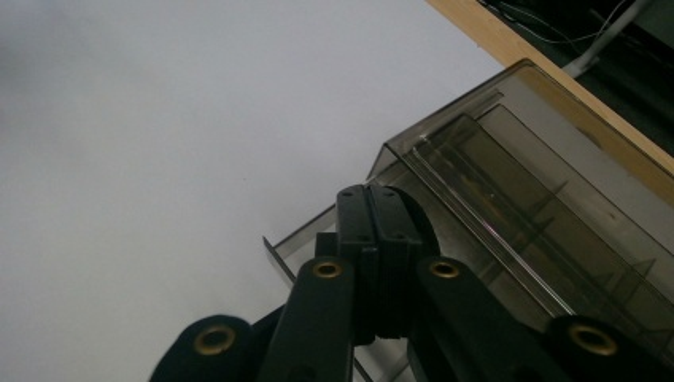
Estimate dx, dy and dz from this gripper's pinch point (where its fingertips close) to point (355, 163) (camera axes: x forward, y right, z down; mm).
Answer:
(176, 7, -30)

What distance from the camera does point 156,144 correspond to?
0.879 feet

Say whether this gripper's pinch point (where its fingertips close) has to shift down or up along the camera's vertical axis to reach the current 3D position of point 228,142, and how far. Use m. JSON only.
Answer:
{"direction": "up", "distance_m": 0.046}

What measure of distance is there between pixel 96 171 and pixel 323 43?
0.23 m

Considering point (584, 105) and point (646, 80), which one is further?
point (646, 80)

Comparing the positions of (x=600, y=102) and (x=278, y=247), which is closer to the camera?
(x=278, y=247)

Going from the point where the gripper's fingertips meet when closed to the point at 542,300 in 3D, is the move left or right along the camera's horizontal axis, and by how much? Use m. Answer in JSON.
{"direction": "right", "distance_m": 0.081}

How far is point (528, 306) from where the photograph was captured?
155mm

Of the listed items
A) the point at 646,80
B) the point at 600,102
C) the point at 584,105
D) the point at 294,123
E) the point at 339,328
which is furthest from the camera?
the point at 646,80

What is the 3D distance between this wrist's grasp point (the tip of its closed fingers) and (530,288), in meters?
0.09

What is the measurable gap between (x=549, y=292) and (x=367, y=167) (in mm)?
167

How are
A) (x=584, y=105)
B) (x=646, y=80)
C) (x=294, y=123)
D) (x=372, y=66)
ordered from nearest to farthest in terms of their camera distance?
(x=584, y=105)
(x=294, y=123)
(x=372, y=66)
(x=646, y=80)

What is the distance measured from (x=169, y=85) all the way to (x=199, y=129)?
5.6cm

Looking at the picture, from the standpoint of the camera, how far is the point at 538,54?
1.385 ft

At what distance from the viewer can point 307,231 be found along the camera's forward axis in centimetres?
25.4

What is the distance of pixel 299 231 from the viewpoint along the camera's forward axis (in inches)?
9.95

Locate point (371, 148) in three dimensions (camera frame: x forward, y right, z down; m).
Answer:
(0.298, 0.030, -0.036)

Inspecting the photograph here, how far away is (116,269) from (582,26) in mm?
1956

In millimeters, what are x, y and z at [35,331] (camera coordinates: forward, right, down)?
(199, -174, 81)

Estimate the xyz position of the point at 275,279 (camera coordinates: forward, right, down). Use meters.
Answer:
(0.234, -0.041, 0.060)

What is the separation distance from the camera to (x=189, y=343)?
5.5 cm

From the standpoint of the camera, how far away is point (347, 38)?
1.186ft

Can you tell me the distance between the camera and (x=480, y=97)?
202 millimetres

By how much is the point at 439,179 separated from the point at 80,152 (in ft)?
0.84

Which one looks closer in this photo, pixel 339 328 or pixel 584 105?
pixel 339 328

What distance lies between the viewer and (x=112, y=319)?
0.21 m

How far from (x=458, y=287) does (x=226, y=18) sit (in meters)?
0.37
